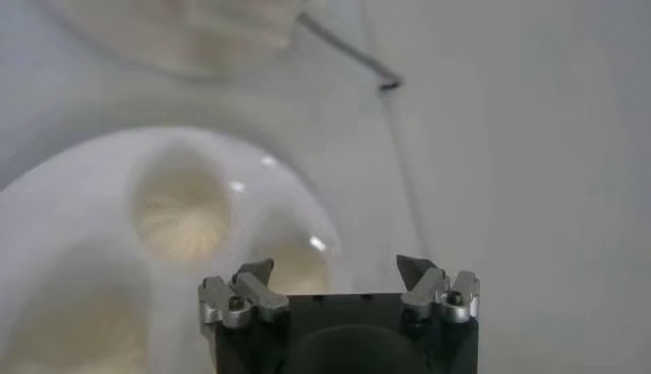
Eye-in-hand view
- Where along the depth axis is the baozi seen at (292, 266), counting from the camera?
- 0.358 m
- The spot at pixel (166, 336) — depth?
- 0.271 m
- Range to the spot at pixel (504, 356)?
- 0.422 m
